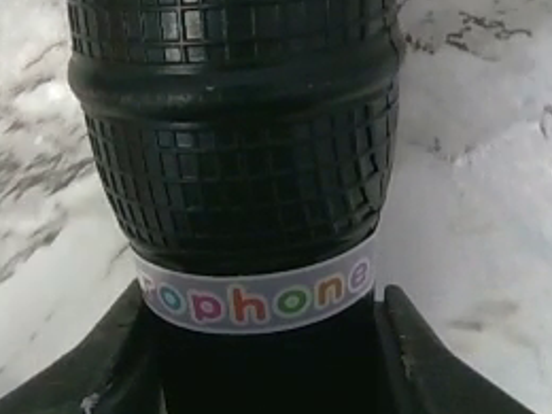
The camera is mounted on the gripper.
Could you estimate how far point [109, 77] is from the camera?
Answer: About 10.2 centimeters from the camera.
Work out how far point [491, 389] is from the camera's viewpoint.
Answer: Somewhere near 9.3 centimeters.
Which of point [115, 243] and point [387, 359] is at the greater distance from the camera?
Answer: I'd go with point [115, 243].
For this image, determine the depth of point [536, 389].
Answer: Around 16.7 centimeters.
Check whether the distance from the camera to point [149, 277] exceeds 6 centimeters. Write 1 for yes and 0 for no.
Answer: 1
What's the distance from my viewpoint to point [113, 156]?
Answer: Maybe 10.9 centimeters.
